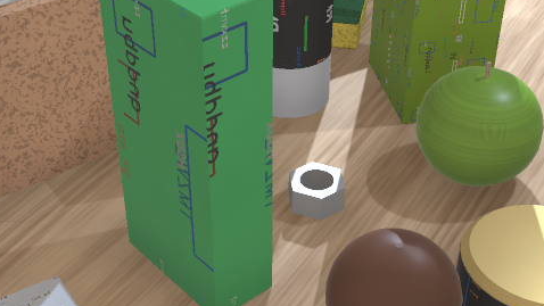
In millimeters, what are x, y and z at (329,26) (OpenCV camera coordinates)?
(39, -86, 602)

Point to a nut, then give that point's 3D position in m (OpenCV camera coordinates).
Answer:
[316,199], at (0.027, 0.028, 0.528)

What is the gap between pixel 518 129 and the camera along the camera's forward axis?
0.52 metres

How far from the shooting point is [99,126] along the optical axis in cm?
57.6

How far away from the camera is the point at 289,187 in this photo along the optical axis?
0.55 metres

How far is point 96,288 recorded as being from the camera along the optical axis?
0.49 metres

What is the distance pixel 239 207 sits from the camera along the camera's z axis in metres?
0.44

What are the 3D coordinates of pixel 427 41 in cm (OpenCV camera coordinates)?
(10.2, -7.3, 58.3)

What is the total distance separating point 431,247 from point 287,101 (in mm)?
220

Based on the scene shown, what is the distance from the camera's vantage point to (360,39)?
719mm

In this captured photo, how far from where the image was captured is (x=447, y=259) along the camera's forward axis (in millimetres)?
427

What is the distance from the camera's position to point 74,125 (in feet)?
1.84
